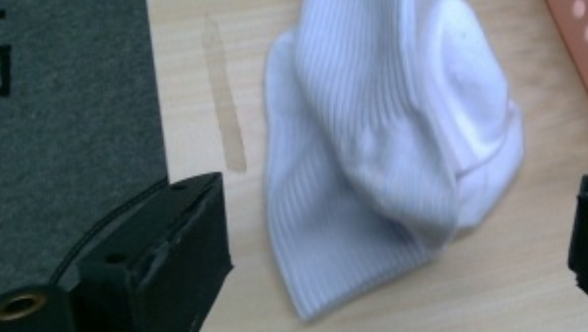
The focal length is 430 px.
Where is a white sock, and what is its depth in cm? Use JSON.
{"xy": [393, 117], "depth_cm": 15.8}
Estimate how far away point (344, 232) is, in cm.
19.5
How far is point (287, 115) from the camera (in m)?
0.21
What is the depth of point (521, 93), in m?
0.23
